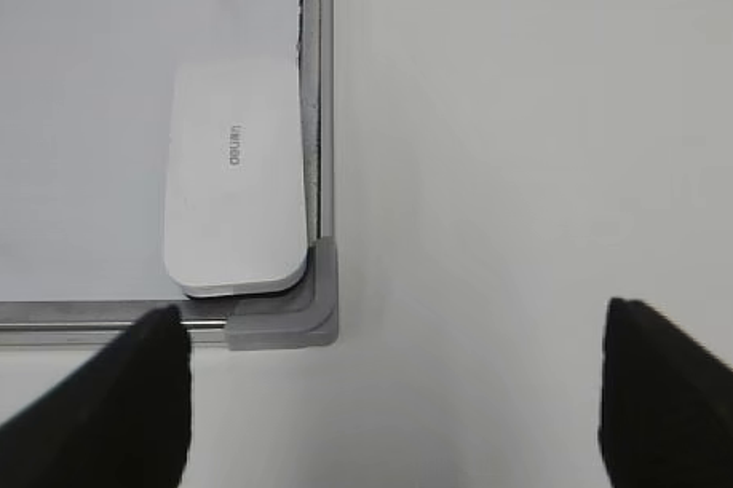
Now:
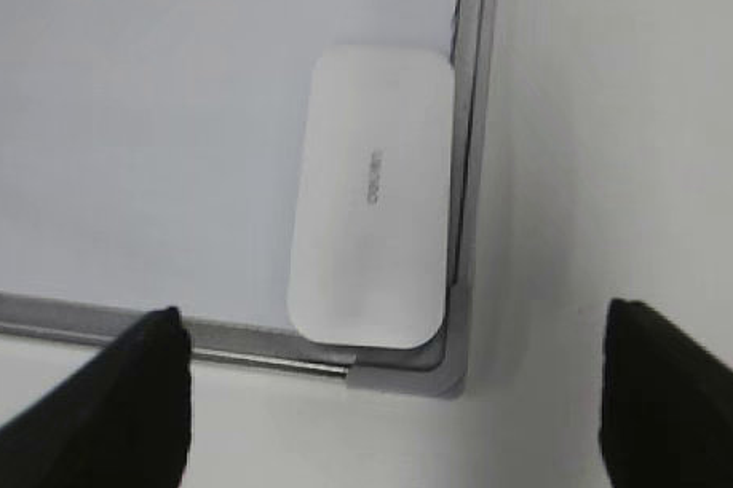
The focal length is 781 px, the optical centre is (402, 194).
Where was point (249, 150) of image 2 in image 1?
[120, 159]
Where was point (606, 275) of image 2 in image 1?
[453, 225]
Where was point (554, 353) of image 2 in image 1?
[417, 291]
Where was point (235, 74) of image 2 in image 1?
[103, 102]
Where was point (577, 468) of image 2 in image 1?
[450, 383]
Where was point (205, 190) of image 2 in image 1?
[77, 195]
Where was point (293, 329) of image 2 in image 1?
[170, 299]
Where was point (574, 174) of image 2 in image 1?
[415, 153]
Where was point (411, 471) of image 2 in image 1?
[295, 409]
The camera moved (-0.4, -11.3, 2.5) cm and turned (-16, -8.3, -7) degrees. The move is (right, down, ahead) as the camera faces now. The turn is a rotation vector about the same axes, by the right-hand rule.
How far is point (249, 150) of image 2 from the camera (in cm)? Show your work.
Match in image 1: (120, 159)
Lens distortion: small
Corrected for the turn = (120, 159) rotated by (16, 8.3, 7) degrees = (250, -91)
Parallax in y = -91 - 150 = -241 px
Pixels from centre = -91 - 194 = -285 px
Depth = (focal length · move down - pixels from centre · move ahead) / parallax = (781 · (-11.3) - (-285) · 2.5) / (-241) = (-8825.3 - (-712.5)) / (-241) = -8112.8 / (-241) = 33.7 cm
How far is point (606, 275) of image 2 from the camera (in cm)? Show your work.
Match in image 1: (453, 225)
Lens distortion: small
Corrected for the turn = (453, 225) rotated by (16, 8.3, 7) degrees = (581, 15)
Parallax in y = 15 - 275 = -260 px
Pixels from centre = 15 - 194 = -179 px
Depth = (focal length · move down - pixels from centre · move ahead) / parallax = (781 · (-11.3) - (-179) · 2.5) / (-260) = (-8825.3 - (-447.5)) / (-260) = -8377.8 / (-260) = 32.2 cm
